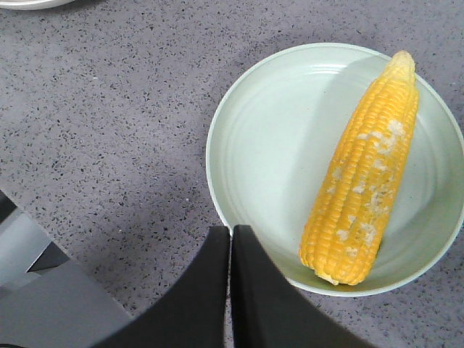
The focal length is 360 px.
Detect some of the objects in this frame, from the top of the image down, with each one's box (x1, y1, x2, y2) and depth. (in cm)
- light green plate: [207, 44, 464, 297], 29.0 cm
- yellow corn cob: [299, 51, 418, 285], 22.1 cm

